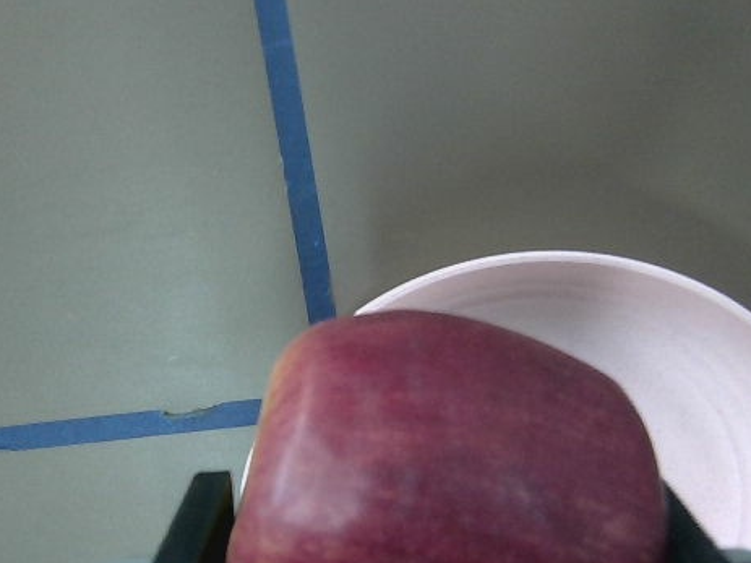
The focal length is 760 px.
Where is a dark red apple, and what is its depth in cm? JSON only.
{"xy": [448, 536], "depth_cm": 11.2}
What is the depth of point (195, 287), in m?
0.259
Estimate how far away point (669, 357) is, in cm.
24.0
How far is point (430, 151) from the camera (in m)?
0.240
